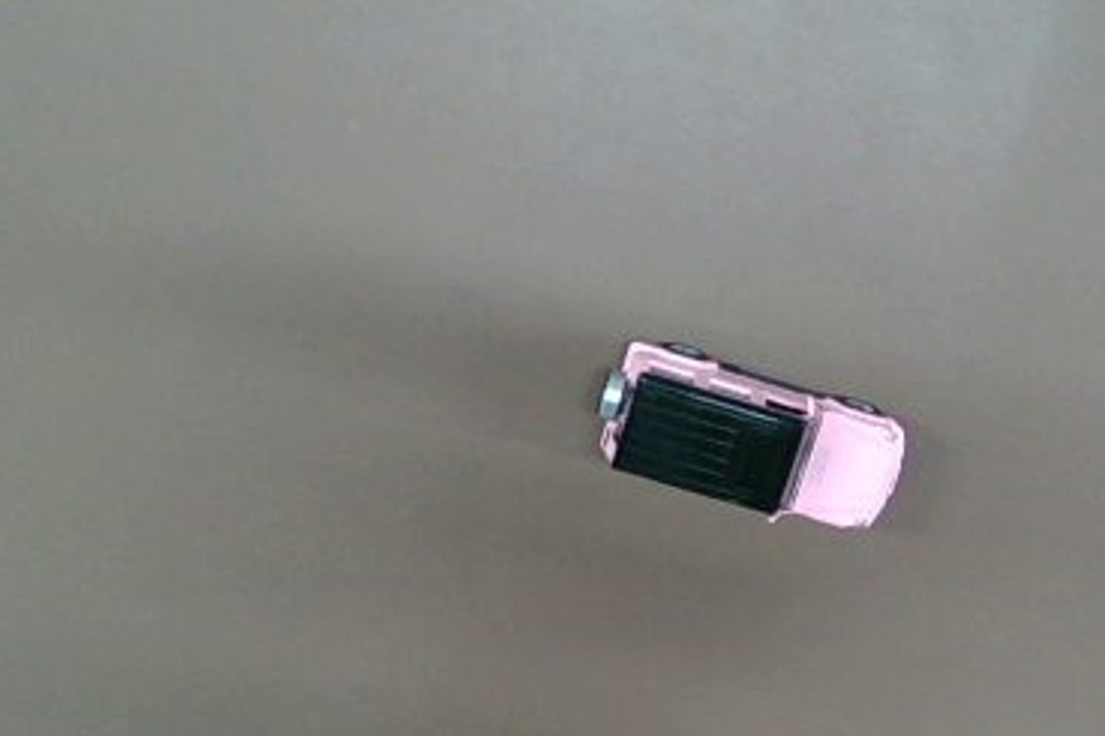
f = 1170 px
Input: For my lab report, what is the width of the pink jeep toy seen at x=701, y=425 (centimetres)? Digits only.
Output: 5.1
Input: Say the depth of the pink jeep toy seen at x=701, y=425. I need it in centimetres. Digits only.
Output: 46.0
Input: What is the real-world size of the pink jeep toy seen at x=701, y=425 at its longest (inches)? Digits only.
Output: 5.0
